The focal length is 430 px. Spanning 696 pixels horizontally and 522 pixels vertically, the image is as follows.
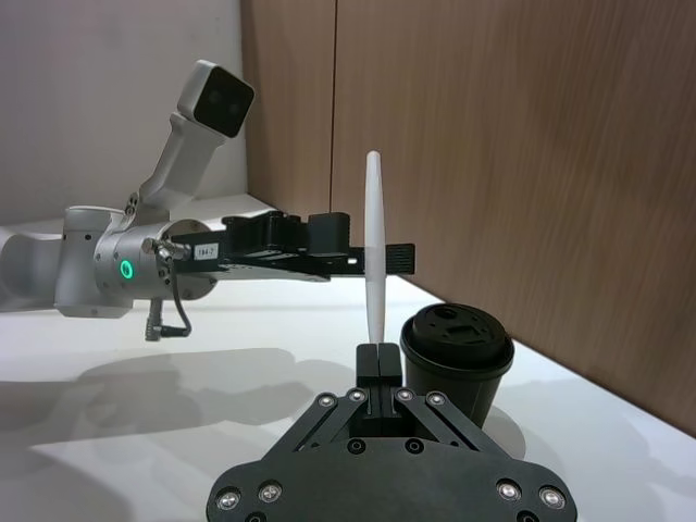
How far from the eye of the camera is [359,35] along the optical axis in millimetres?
615

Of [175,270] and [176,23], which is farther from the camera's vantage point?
[176,23]

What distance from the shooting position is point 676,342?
15.10 inches

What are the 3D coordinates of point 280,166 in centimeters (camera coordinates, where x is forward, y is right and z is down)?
(88.4, -14.5, -19.5)

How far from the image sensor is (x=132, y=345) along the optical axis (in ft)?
1.570

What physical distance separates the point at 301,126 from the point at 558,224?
1.650 feet

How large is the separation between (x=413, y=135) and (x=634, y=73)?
0.269m

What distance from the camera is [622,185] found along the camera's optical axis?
1.282 feet

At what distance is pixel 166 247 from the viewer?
0.264m

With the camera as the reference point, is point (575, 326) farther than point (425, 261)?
No

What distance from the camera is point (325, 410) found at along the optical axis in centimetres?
14.1

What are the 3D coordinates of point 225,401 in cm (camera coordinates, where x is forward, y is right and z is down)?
(40.6, -11.9, 13.4)

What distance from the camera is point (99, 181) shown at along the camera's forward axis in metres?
0.854

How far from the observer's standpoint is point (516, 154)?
1.535 feet

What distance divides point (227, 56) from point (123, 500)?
2.742ft

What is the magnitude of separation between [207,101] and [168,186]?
0.072 meters

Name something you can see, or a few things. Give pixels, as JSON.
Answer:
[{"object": "straw", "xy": [372, 240]}]

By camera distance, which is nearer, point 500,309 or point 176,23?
point 500,309
